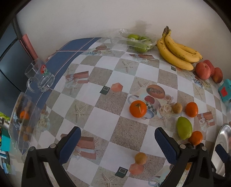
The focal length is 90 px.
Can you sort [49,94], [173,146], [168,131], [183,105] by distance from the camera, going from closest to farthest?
[173,146] < [168,131] < [183,105] < [49,94]

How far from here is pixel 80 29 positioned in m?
0.380

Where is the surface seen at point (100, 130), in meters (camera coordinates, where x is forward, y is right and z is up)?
(0.185, -0.037, -0.064)

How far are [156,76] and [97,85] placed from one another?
174mm

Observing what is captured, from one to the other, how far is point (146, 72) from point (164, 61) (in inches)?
4.31

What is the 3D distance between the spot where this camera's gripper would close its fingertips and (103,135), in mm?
68

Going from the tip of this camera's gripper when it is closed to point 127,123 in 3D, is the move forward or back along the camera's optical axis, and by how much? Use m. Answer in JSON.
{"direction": "forward", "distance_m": 0.057}

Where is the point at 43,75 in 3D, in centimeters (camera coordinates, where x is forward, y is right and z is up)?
(21.6, -25.3, 8.8)

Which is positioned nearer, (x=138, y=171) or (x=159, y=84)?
(x=138, y=171)

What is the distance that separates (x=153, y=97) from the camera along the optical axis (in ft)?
0.693

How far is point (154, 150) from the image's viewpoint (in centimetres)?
15.5

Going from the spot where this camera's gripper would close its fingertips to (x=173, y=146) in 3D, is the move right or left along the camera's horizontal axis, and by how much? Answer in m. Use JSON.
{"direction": "right", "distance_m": 0.054}

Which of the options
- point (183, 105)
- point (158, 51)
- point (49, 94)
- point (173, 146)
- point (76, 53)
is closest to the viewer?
point (173, 146)

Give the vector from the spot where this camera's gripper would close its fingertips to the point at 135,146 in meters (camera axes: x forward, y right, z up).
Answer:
(0.033, 0.038, -0.059)

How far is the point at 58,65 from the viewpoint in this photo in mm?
317

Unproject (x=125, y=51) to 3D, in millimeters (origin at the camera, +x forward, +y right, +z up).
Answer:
(308, 33, 197)

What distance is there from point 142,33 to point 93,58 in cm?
25.9

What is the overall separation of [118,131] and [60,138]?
149 millimetres

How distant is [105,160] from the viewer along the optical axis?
0.153 meters

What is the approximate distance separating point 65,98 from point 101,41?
33.5cm

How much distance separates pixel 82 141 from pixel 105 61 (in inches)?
9.91

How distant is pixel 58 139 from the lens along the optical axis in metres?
0.176

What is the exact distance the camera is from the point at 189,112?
162mm

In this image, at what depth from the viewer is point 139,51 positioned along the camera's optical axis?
0.955 feet

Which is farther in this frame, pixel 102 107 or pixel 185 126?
pixel 102 107

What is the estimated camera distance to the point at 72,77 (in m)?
0.264

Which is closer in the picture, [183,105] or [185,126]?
[185,126]
